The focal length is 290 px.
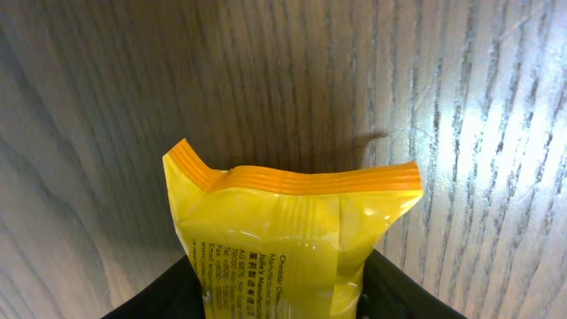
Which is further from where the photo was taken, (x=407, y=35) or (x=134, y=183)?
(x=134, y=183)

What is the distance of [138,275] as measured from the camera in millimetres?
117

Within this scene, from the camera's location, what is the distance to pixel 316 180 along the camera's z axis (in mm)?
74

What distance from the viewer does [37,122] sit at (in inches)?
3.73

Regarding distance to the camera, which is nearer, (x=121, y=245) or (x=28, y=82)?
(x=28, y=82)

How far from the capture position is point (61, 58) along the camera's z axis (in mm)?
84

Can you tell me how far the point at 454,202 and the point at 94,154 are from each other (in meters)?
0.115

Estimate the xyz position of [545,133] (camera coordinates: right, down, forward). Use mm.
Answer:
(66, -6, 71)

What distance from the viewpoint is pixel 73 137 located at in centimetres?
9.5

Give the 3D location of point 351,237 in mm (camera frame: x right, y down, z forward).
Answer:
(16, 18, 67)

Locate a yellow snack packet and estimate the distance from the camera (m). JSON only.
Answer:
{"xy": [283, 221], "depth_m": 0.067}

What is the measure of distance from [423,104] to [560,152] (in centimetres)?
3.7

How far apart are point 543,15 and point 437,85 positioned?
2.4cm

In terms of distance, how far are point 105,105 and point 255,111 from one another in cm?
4.7

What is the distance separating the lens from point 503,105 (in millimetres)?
70

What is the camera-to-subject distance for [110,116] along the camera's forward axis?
8.9 cm

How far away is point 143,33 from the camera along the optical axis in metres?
0.077

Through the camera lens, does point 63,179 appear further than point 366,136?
Yes
